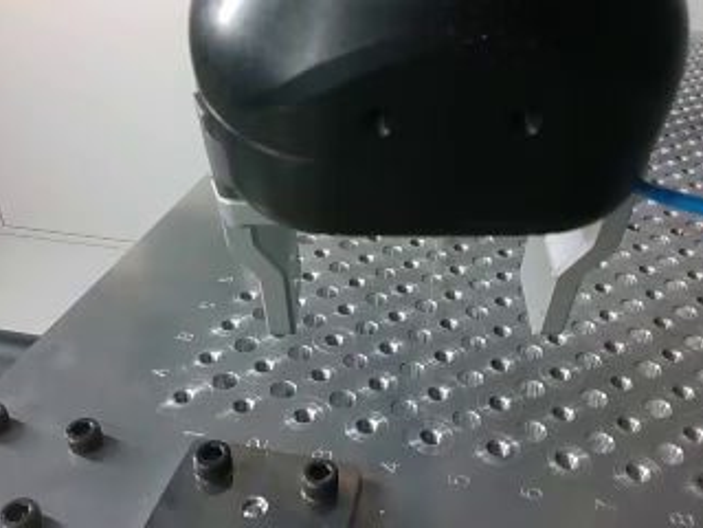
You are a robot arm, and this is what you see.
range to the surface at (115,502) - 17.9 cm.
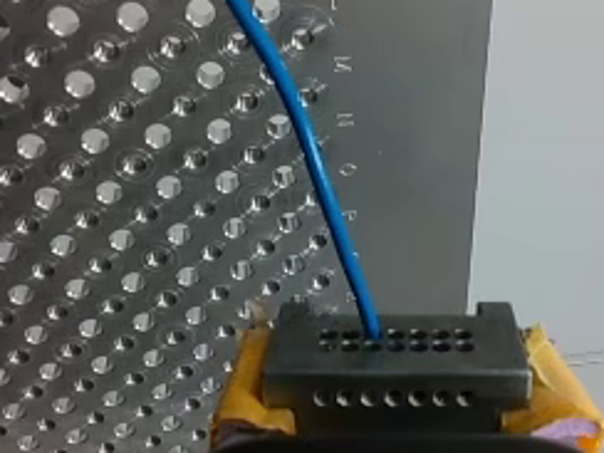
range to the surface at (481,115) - 25.9 cm.
